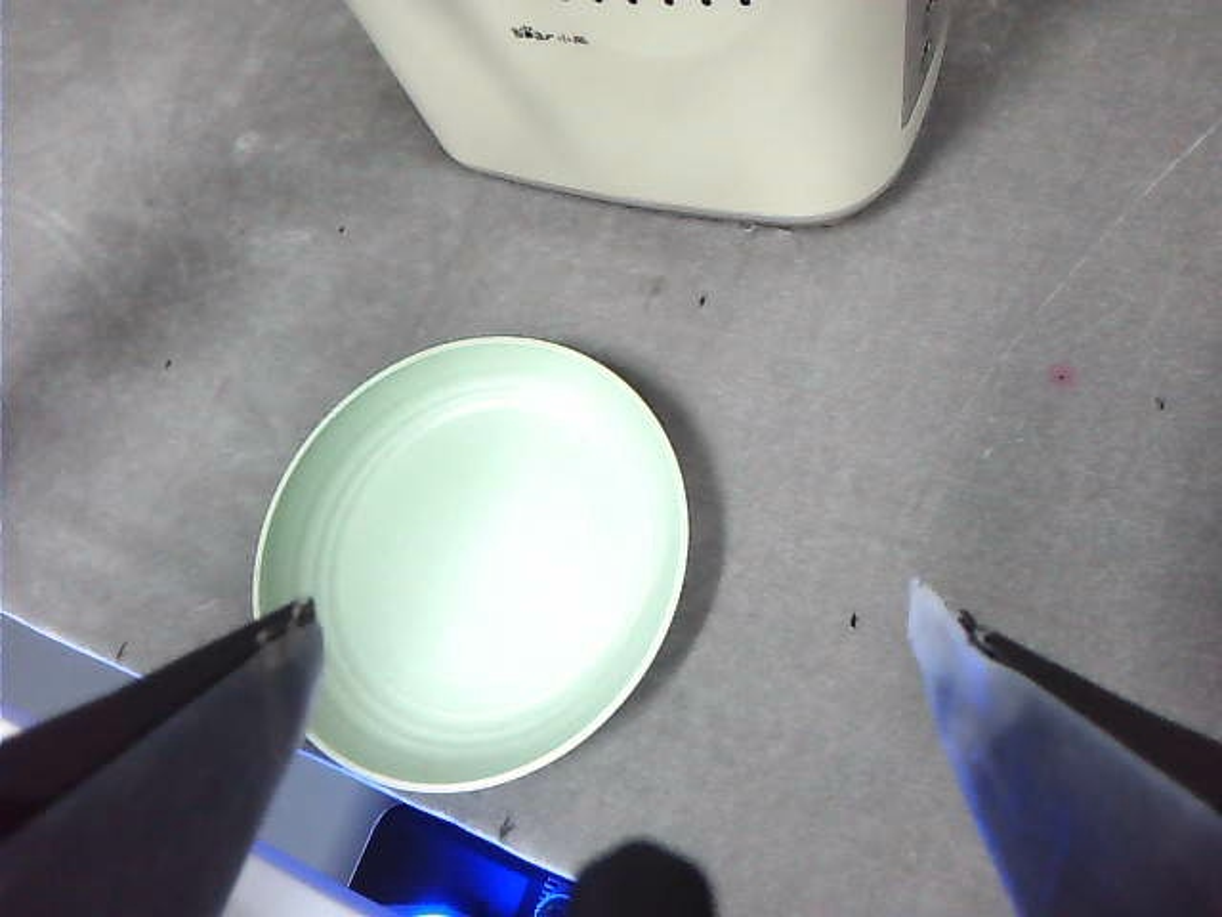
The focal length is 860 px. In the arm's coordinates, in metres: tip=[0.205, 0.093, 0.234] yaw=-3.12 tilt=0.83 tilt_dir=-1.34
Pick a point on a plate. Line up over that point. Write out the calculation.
Plate: at (478, 556)
Going straight down, the gripper lands at: (751, 761)
Error right in the image ≈ -0.116 m
Error up in the image ≈ 0.088 m
Image right, in the arm's axes = (cos(yaw), sin(yaw)) = (cos(-3.12), sin(-3.12)) = (-1.000, -0.022)
Image up, in the arm's axes = (-sin(yaw), cos(yaw)) = (0.022, -1.000)
Move = error right × image right + error up × image up = -0.116 × (-1.000, -0.022) + 0.088 × (0.022, -1.000) = (0.118, -0.085) m
New position = tip + move = (0.205, 0.093) + (0.118, -0.085) = (0.323, 0.008) m
Distance to move = √(0.118² + (-0.085)²) = 0.145 m
Lined up before moving (within 0.02 m)? 0.145 ≥ 0.02, so no
